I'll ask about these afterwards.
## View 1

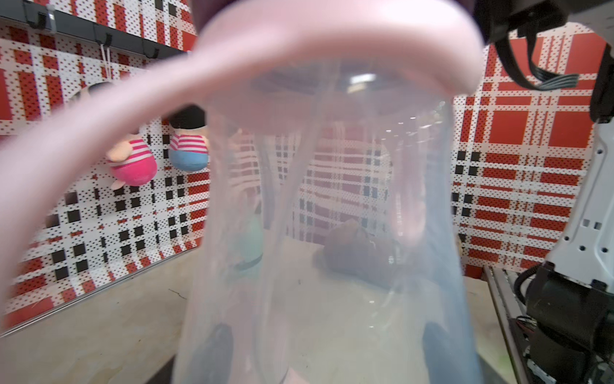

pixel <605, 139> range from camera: 10.5 inches
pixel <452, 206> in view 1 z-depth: 24.8 inches
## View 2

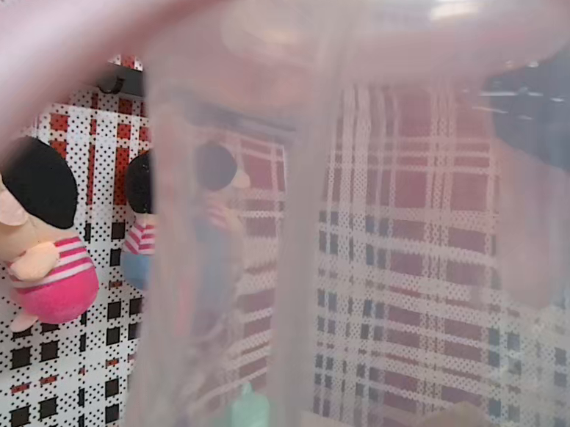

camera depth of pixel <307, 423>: 4.4 inches
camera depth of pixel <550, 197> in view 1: 20.8 inches
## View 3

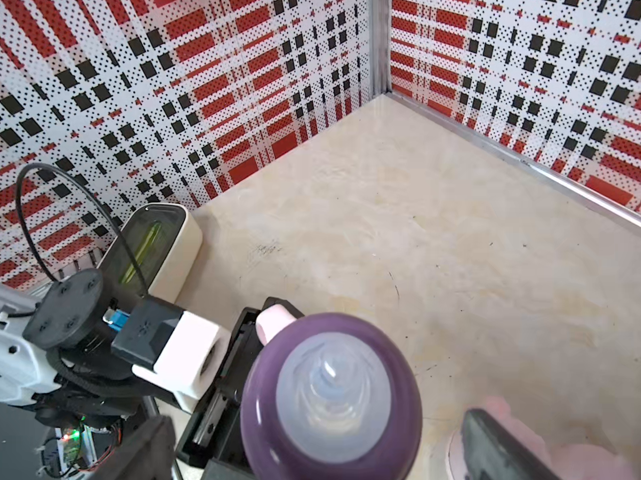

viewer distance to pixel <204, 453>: 8.1 inches
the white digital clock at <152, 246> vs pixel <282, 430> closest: pixel <282, 430>
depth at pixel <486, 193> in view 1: 23.1 inches
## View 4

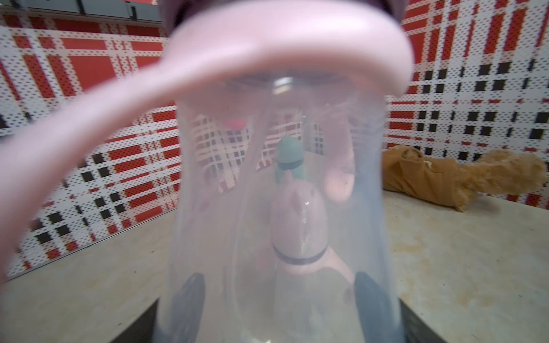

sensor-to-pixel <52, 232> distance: 17.5 inches
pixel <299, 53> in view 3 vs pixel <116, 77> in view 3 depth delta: 7.1 inches
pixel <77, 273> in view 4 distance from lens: 14.7 inches
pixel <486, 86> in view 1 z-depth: 21.6 inches
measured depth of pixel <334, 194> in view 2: 4.9 inches
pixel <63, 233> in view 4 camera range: 18.1 inches
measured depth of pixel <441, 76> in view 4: 20.6 inches
